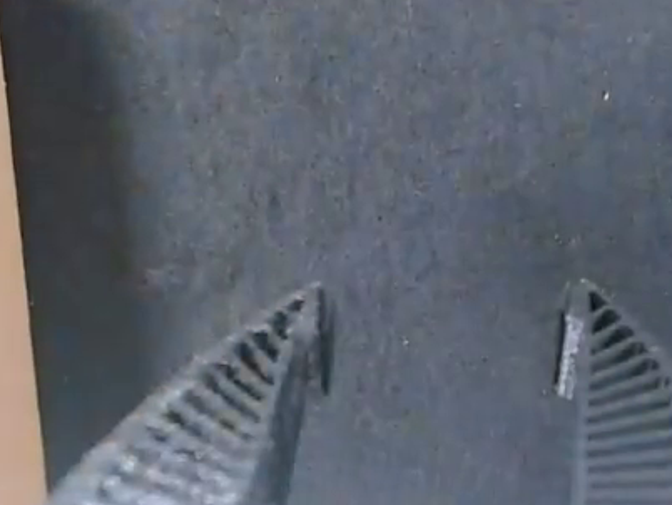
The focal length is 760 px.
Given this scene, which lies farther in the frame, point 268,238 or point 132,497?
point 268,238

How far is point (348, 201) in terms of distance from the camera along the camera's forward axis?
7.51 inches

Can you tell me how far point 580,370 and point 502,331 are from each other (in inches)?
2.99

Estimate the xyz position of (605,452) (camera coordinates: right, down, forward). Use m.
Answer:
(0.033, 0.024, 0.092)

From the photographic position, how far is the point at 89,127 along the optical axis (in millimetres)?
203

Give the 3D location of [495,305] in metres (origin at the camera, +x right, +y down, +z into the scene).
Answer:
(0.039, 0.013, 0.183)

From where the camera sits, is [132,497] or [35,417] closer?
[132,497]

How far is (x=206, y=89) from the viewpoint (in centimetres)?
19.9

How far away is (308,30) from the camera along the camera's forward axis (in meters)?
0.196

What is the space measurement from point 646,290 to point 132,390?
12.8cm

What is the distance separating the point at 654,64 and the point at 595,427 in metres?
0.120

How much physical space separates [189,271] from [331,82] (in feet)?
0.198

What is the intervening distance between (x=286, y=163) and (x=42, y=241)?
0.066 metres

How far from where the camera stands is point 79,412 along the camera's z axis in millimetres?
196

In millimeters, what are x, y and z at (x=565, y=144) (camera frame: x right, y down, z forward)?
(57, -27, 184)

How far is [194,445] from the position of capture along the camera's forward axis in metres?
0.097

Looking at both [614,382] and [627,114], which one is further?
[627,114]

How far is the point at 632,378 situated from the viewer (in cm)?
10.3

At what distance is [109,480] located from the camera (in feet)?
0.301

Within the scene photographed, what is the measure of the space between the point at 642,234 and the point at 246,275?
0.098 metres

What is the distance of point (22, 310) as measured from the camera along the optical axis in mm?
196
